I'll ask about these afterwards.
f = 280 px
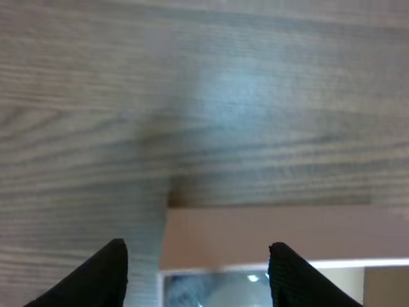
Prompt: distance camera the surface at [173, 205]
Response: 9.5 inches.

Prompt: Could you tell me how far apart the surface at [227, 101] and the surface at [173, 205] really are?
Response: 4.0 inches.

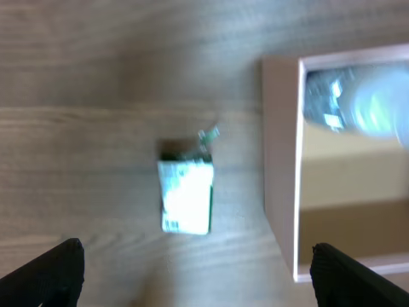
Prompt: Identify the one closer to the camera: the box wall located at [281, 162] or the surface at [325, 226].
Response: The box wall located at [281, 162].

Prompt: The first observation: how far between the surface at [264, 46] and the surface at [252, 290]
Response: 8.5 inches.

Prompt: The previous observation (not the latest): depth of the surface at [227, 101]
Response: 9.2 inches.

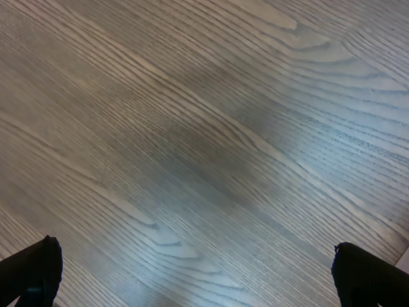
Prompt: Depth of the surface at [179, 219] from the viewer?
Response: 13.5 inches.

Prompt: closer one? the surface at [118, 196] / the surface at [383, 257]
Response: The surface at [383, 257].

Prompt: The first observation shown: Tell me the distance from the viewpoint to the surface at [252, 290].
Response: 9.9 inches.

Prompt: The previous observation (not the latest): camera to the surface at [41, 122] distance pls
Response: 11.3 inches.

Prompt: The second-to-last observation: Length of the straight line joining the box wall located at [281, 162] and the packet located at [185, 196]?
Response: 4.2 inches.

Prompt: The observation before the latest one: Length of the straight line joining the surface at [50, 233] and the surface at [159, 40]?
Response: 10.5 inches.

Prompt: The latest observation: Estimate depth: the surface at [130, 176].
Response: 13.8 inches.

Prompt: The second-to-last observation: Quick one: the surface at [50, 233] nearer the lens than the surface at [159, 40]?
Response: No.

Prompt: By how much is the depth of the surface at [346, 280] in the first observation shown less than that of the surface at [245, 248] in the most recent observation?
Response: 2.8 inches.

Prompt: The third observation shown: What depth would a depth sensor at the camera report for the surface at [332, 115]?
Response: 11.7 inches.

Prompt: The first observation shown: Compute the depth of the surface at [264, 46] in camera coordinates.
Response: 9.1 inches.

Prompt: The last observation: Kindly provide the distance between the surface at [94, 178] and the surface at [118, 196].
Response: 1.6 inches.

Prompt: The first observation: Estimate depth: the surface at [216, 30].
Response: 8.9 inches.

